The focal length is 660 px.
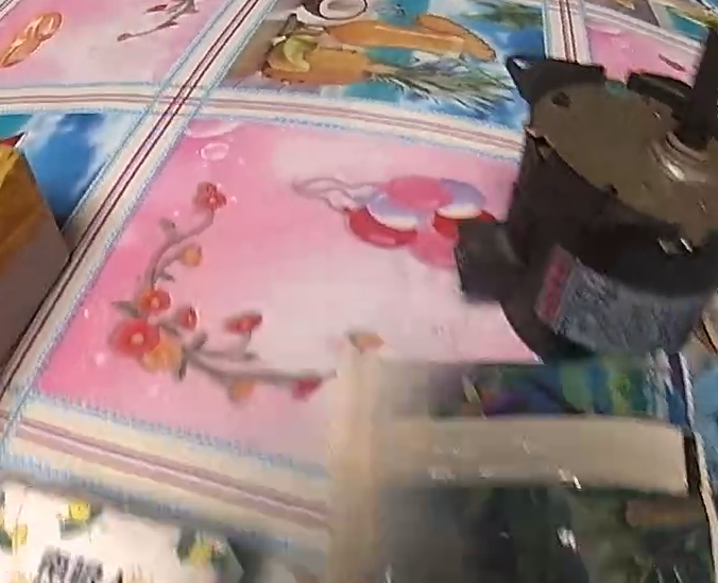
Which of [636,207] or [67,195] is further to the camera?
[67,195]

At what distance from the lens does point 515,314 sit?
0.541ft

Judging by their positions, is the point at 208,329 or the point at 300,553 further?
the point at 208,329

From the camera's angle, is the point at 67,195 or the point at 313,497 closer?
the point at 313,497

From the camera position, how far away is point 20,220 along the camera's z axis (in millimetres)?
153

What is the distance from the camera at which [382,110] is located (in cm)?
23.3

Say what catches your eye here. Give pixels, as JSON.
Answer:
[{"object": "blurred clear packet", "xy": [510, 461]}]

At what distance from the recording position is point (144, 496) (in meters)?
0.14

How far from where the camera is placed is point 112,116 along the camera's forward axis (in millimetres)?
234

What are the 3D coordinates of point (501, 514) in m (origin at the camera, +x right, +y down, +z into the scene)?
(0.029, 0.041, 0.121)

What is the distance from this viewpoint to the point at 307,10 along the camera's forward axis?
29.0cm

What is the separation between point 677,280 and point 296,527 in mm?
99

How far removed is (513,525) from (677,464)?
0.04 metres

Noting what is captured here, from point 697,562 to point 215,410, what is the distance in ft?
0.38

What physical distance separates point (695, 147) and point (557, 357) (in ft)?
0.21

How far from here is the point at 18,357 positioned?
0.528 ft

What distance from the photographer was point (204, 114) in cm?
23.2

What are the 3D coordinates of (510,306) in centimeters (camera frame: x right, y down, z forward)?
(3.9, 0.2, 16.6)
